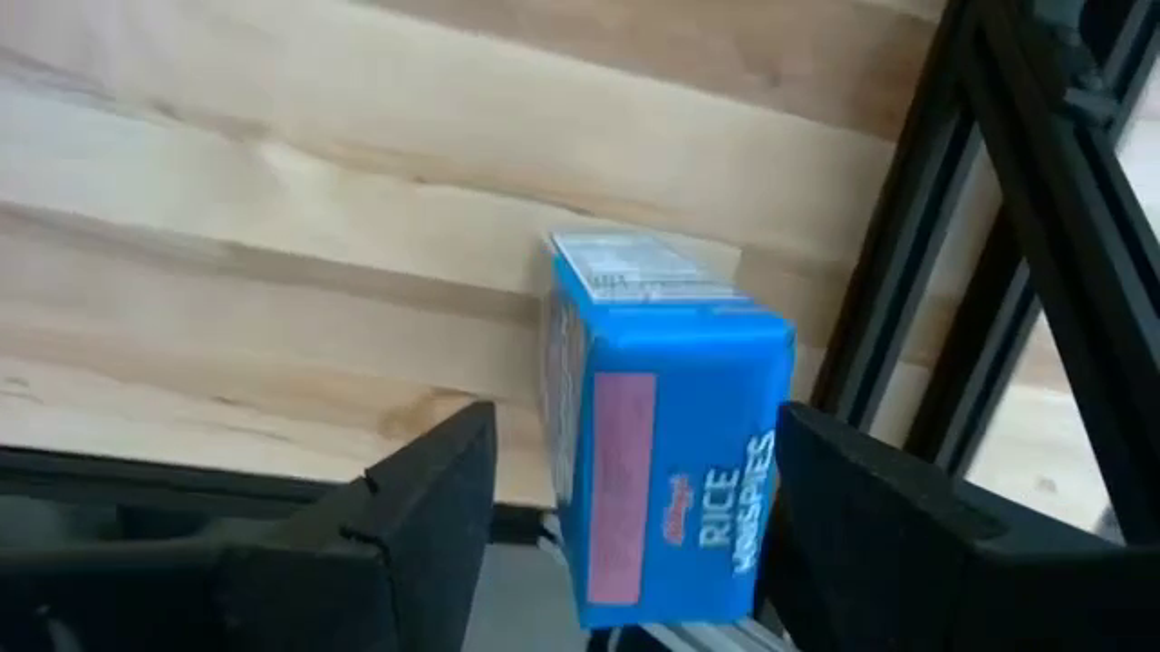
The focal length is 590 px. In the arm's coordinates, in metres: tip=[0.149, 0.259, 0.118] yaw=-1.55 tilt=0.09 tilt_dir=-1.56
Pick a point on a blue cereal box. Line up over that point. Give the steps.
Blue cereal box: at (662, 444)
Where the gripper would land: (638, 400)
Error right in the image ≈ 0.005 m
Error up in the image ≈ -0.010 m
Image right, in the arm's axes = (cos(yaw), sin(yaw)) = (cos(-1.55), sin(-1.55)) = (0.021, -1.000)
Image up, in the arm's axes = (-sin(yaw), cos(yaw)) = (1.000, 0.021)
Move = error right * image right + error up * image up = 0.005 * (0.021, -1.000) + (-0.010) * (1.000, 0.021) = (-0.010, -0.005) m
Target = tip + move = (0.149, 0.259) + (-0.010, -0.005) = (0.139, 0.254) m
Distance to move = sqrt((-0.010)^2 + (-0.005)^2) = 0.011 m
Lined up already (within 0.02 m)? 0.011 < 0.02, so yes
